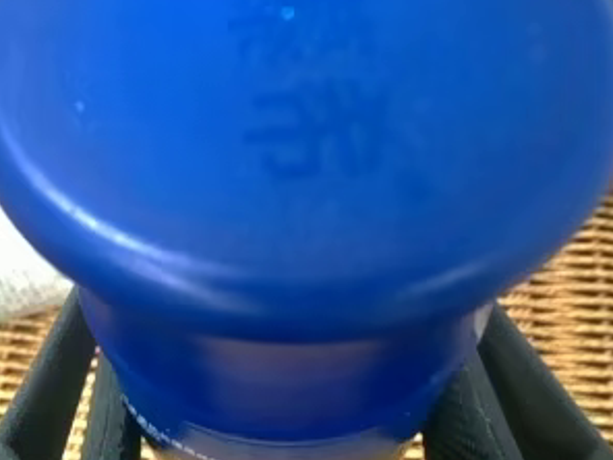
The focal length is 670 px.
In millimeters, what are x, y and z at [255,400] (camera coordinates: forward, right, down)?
(68, -5, 17)

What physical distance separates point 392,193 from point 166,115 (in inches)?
0.76

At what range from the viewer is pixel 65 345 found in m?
0.101

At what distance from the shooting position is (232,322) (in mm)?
52

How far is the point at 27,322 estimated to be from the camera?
232 millimetres

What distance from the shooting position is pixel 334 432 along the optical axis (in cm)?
7.7

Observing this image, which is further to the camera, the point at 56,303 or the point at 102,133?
the point at 56,303

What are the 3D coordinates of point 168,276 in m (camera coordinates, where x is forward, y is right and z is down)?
(0.051, -0.011, 0.004)

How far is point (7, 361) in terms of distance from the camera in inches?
8.90

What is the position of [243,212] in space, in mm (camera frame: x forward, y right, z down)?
(53, -5, -1)

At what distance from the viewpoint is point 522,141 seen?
57 millimetres

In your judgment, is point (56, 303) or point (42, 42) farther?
point (56, 303)

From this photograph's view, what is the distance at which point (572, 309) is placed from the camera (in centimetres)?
23.9

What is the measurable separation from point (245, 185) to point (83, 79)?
1.7 centimetres

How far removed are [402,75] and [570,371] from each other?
196mm

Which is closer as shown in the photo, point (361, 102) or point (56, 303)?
point (361, 102)

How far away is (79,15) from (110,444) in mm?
54

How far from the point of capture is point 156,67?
5.7 centimetres

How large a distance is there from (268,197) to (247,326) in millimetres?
10

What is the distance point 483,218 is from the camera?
0.054 metres

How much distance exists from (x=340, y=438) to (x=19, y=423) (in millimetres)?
44
